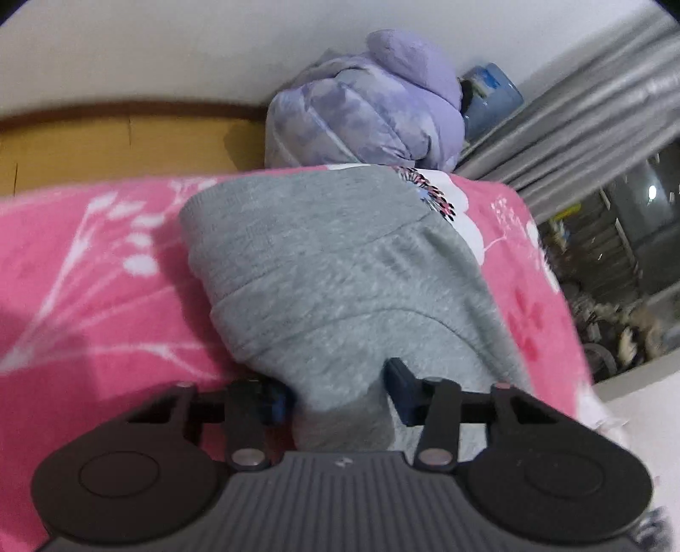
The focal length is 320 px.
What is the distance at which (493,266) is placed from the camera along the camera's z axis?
37.6cm

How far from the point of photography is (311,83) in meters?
0.653

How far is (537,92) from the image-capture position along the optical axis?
115.6 centimetres

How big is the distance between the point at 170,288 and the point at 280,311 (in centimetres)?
5.5

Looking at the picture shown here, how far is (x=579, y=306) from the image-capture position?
175.3 cm

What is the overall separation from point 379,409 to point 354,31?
3.472 ft

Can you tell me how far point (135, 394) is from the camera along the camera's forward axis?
97 millimetres

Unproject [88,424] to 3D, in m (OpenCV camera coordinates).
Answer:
(-0.095, 0.050, 0.082)

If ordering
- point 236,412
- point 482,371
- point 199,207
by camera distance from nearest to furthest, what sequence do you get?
point 236,412 < point 199,207 < point 482,371

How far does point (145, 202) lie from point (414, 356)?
0.504 feet

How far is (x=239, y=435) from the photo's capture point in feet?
0.224

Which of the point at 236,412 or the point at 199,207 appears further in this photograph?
the point at 199,207

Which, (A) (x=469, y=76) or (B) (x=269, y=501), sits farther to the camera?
(A) (x=469, y=76)

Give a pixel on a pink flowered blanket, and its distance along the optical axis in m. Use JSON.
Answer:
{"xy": [94, 289], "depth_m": 0.100}

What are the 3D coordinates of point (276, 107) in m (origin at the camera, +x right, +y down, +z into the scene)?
(-0.161, -0.450, 0.673)

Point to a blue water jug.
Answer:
(493, 98)

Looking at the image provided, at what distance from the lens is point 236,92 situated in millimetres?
815

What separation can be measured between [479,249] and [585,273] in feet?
9.720

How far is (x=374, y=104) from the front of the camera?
599 millimetres

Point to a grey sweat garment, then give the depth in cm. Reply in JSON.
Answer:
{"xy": [323, 272], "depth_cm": 12.5}
